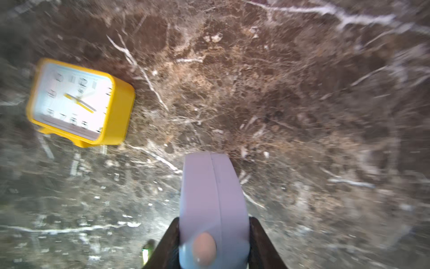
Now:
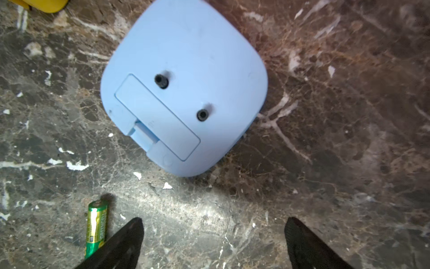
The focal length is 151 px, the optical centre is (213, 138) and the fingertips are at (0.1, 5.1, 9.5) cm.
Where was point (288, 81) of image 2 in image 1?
[242, 163]
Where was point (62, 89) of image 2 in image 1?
[124, 182]
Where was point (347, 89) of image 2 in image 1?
[278, 163]
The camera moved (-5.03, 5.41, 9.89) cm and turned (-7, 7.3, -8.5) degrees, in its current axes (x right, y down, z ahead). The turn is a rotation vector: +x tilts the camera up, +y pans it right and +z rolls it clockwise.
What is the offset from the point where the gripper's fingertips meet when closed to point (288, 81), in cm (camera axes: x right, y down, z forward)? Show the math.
In image 1: (242, 163)
Lens distortion: small
Without the rotation = (242, 163) rotated by (7, -7.3, 8.5) degrees = (220, 147)
Parallax in x = 220 − 288 = -68 px
Pixels from centre = 220 − 213 = 7 px
Depth = (focal length × move right − pixels from centre × move ahead) ÷ parallax = (151 × (-5.03) − 7 × 9.89) ÷ (-68) = (-759.53 − 69.23) ÷ (-68) = -828.76 ÷ (-68) = 12.2 cm
Right of the camera ≈ 6.1 cm
Down from the camera ≈ -4.3 cm
Offset = (right, down, depth) − fingertips = (6.1, -4.3, 12.2) − (0.1, 5.1, 9.5) = (6.0, -9.4, 2.7) cm
Would the fingertips close on that exact spot? no
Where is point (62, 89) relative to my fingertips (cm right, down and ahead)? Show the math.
In image 1: (124, 182)
Lens distortion: small, but non-square pixels can throw off triangulation
Estimated depth ≈ 13.3 cm
Right of the camera ≈ -13.3 cm
Down from the camera ≈ -4.0 cm
Offset = (right, down, depth) − fingertips = (-13.3, -4.0, 13.3) − (0.1, 5.1, 9.5) = (-13.4, -9.1, 3.8) cm
Would the fingertips close on that exact spot? no
